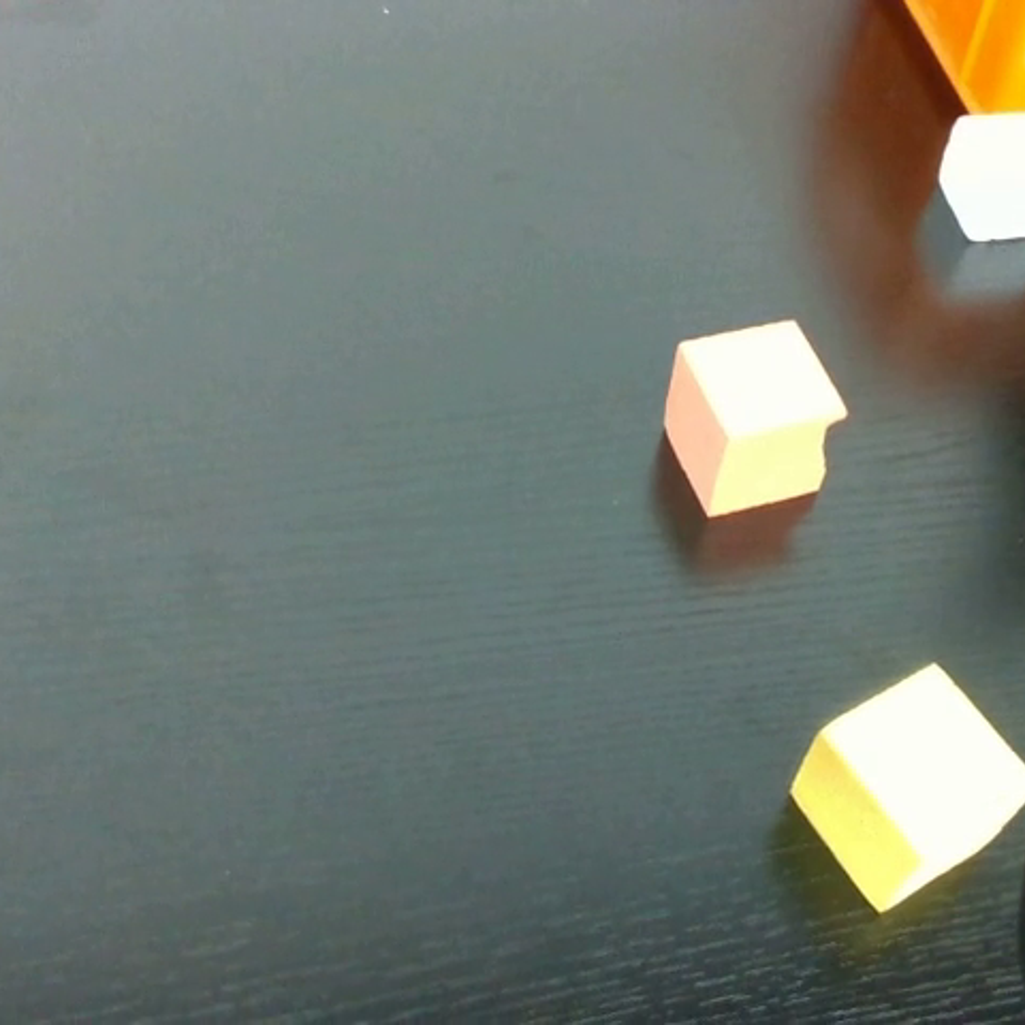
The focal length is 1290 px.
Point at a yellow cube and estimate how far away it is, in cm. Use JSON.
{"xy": [912, 784], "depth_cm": 29.3}
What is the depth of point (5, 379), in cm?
38.7
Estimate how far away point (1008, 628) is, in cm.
36.7
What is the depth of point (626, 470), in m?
0.388
